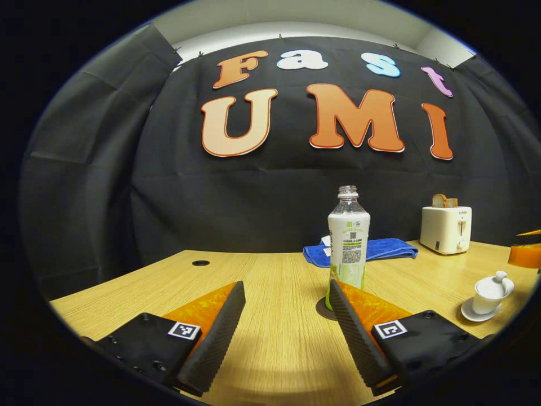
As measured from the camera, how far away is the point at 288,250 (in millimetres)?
645

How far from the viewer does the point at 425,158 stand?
0.523m

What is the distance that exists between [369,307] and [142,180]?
2.837 feet

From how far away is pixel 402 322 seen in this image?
58mm

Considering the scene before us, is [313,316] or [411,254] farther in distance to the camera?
[411,254]

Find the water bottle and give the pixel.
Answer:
(348, 242)

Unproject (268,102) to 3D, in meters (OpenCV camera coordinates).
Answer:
(-0.016, -0.436, 0.594)

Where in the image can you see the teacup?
(490, 294)

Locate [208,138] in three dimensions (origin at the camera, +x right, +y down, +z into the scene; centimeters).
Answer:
(-25.0, -28.9, 64.3)

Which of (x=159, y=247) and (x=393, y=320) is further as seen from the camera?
(x=159, y=247)

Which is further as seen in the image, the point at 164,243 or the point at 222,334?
the point at 164,243

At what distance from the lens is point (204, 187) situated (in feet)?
2.135

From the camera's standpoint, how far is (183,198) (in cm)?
65.6

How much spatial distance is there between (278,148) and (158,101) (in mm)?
699

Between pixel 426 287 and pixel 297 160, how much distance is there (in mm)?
576

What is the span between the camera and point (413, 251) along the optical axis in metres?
0.424

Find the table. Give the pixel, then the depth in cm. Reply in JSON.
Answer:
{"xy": [274, 282], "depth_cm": 38.3}

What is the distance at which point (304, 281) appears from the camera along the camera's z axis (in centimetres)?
38.2

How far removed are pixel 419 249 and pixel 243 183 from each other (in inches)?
28.11

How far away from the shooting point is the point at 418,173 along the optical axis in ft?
1.772
